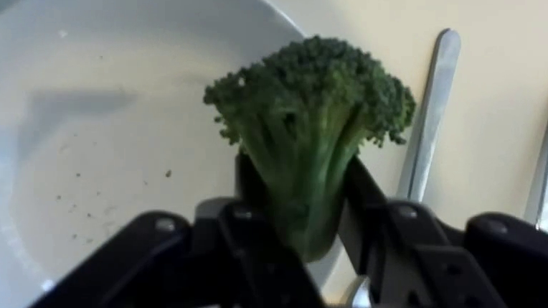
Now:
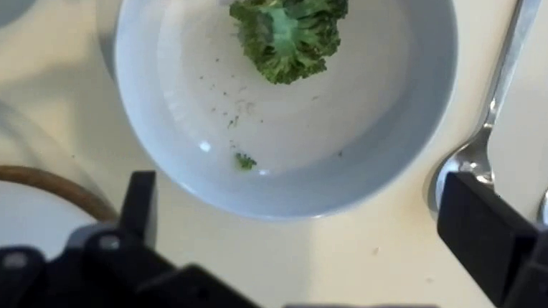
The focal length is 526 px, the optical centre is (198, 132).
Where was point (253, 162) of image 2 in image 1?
hidden
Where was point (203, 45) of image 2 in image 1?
[60, 157]
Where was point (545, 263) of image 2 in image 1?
on the gripper
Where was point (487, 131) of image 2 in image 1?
hidden
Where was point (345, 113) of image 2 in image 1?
hidden
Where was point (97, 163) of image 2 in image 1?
out of view
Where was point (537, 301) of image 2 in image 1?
on the gripper
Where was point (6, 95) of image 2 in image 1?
out of view
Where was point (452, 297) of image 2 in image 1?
out of view
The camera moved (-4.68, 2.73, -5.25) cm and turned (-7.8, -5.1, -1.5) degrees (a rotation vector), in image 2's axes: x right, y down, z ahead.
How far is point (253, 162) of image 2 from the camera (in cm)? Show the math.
Same point in image 1: hidden, so can't triangulate
Depth by eye ≈ 32.4 cm
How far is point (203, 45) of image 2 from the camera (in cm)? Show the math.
Same point in image 1: (60, 157)
Lens distortion: small
Corrected for the turn = (60, 157) rotated by (7.8, 5.1, 1.5) degrees = (109, 82)
Disparity in x = 109 - 203 = -94 px
Pixels from centre = 109 - 198 = -89 px
Depth = (focal length · move right - pixels from centre · move ahead) / disparity = (526 · (-4.68) - (-89) · (-5.25)) / (-94) = (-2461.68 - 467.25) / (-94) = -2928.93 / (-94) = 31.2 cm
